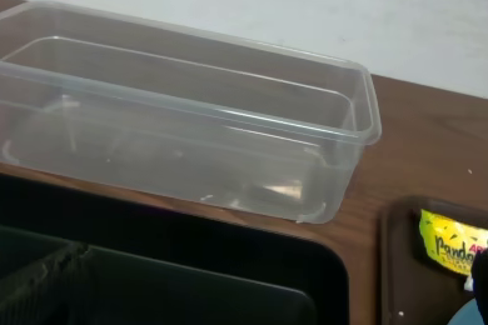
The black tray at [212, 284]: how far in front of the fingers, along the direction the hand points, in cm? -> 12.3 centimetres
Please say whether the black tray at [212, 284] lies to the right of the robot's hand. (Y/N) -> N
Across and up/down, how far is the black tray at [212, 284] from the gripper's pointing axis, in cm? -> left: 4.8 centimetres, down: 14.0 centimetres
